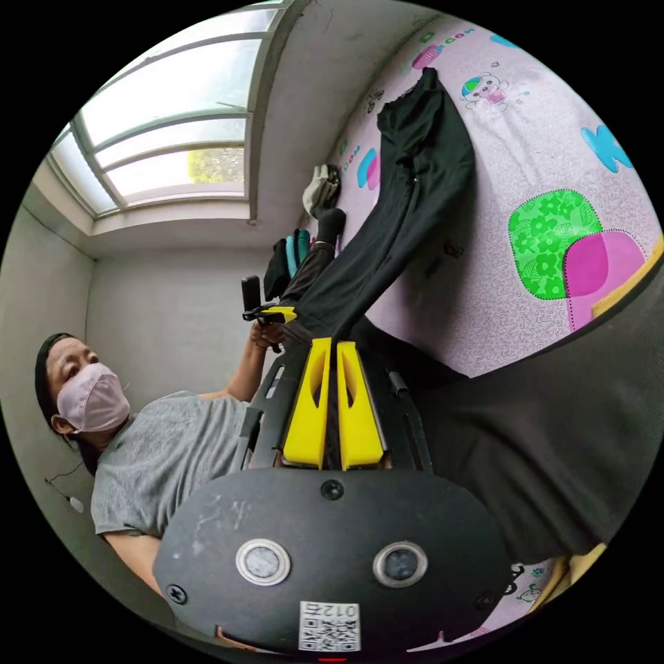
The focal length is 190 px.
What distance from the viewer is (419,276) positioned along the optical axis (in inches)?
14.46

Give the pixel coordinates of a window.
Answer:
(166,131)

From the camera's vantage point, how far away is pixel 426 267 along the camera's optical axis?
34.7cm

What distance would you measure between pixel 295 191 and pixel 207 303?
1.49m

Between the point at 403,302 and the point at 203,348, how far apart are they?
2.16 meters

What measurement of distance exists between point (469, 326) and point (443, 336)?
0.06 meters

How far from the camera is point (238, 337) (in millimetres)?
2048

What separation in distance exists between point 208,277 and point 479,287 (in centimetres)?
238.6

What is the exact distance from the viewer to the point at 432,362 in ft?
1.09

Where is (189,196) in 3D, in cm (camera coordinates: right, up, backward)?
(-135.1, 131.2, -121.9)

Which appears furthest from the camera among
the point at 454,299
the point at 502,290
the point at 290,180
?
the point at 290,180

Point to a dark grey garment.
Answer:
(553, 443)

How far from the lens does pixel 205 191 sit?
1299 millimetres

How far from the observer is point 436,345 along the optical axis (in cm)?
33.5

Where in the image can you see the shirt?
(408,200)

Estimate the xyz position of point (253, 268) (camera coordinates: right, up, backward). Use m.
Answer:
(-0.956, 0.810, -2.102)

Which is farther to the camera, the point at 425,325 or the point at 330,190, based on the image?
the point at 330,190

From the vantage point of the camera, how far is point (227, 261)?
1957 millimetres

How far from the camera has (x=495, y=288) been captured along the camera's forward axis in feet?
0.73

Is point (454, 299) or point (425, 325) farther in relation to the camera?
point (425, 325)
